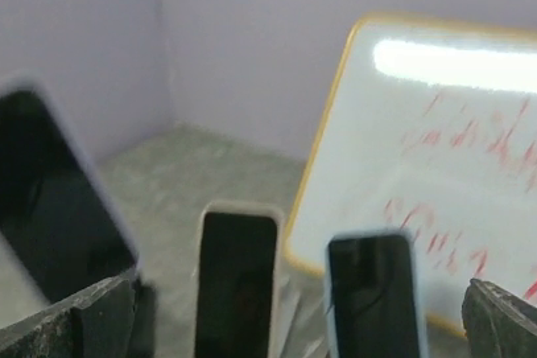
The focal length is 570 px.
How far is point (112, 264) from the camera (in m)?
0.407
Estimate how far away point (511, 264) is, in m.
0.507
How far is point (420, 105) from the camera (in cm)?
56.7
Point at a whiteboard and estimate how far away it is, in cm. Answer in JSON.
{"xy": [512, 140], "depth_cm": 51.9}
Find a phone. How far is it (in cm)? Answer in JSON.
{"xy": [376, 319], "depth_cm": 46.1}
